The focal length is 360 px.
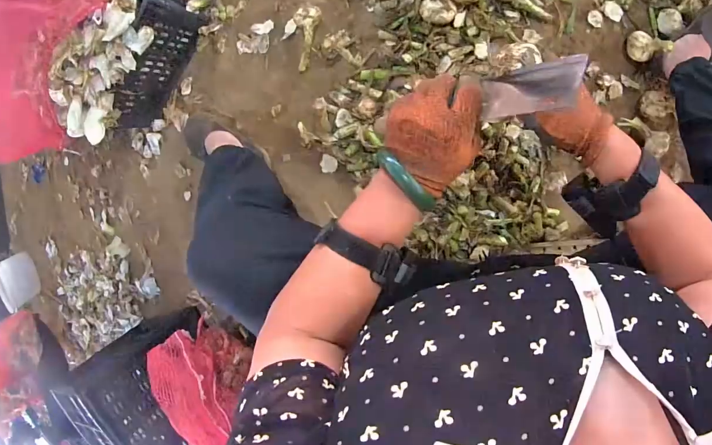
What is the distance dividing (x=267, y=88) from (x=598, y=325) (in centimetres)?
67.0

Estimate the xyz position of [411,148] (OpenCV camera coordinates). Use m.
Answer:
(0.048, -0.064, 0.306)

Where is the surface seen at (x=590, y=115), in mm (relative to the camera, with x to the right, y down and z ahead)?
(194, -90, 245)

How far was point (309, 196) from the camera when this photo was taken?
0.69 metres

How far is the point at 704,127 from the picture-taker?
29.2cm

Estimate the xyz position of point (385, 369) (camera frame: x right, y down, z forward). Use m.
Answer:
(0.014, 0.083, 0.190)

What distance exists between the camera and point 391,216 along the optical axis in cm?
32.2

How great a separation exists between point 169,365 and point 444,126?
51.4 centimetres

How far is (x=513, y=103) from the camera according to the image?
0.819 feet

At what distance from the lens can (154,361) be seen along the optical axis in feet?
1.54

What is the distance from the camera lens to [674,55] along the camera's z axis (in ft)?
1.14

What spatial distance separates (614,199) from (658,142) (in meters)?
0.35

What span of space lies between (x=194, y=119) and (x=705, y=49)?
100.7cm

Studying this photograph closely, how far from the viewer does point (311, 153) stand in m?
0.65

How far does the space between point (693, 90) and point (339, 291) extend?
1.724 feet

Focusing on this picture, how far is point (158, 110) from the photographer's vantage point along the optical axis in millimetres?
737

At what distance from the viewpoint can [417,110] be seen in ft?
0.95

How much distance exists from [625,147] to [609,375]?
0.20 m
